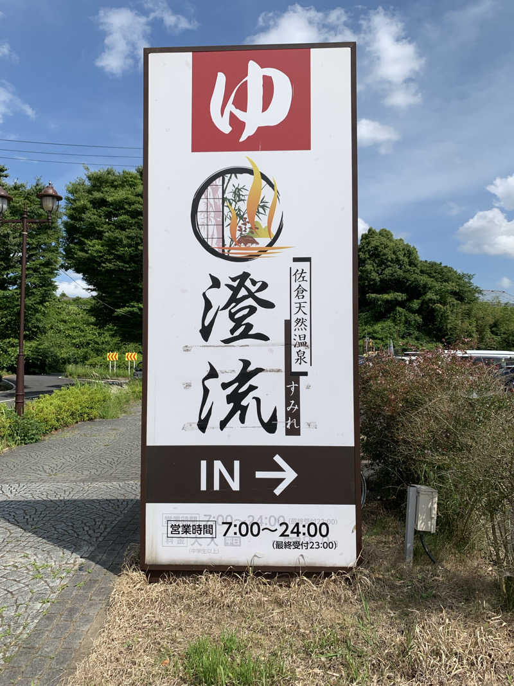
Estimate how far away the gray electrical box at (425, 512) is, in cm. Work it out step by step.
Edge pixels: (427, 486), (425, 532)
Real span ≈ 34.1 cm
Apparent span = sqrt((427 - 425)^2 + (532 - 486)^2) = 46 px
Focal length ≈ 470 px
Distance = focal length * real span / apparent span = 470 * 34.1 / 46 = 348.4 cm
